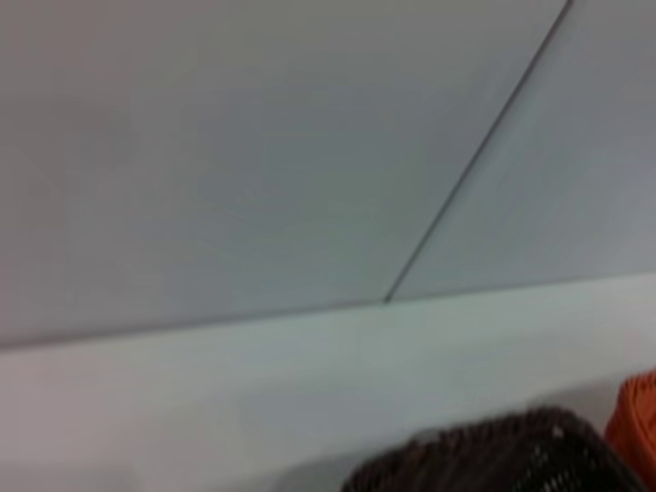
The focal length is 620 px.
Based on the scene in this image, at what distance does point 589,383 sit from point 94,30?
0.517 m

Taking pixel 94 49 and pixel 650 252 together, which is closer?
pixel 94 49

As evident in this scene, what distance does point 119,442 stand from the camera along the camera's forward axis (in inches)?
16.74

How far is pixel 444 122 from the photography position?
1.355 ft

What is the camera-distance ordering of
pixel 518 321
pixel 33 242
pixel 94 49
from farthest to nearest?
1. pixel 518 321
2. pixel 33 242
3. pixel 94 49

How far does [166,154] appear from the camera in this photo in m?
0.361

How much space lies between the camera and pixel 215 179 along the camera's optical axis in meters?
0.388

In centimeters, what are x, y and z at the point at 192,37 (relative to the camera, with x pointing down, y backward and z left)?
(-10.5, -31.1, 6.4)

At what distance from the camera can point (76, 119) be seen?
32.6 cm

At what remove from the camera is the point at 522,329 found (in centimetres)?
61.3

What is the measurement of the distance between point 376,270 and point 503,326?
0.160 m

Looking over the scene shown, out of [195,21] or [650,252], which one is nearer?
[195,21]

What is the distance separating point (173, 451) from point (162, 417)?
27 millimetres

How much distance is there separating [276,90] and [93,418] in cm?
25.6

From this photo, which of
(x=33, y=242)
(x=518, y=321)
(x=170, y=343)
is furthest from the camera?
(x=518, y=321)

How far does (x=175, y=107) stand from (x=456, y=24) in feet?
0.532

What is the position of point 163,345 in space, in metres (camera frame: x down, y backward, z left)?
(0.075, -0.486, 0.122)

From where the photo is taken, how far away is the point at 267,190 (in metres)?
0.410

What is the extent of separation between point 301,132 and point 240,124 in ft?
0.131

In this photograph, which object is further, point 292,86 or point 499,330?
point 499,330

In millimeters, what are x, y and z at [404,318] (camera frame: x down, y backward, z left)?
(65, -579, -77)

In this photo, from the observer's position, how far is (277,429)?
46.3cm

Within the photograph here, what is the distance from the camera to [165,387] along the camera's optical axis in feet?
1.516
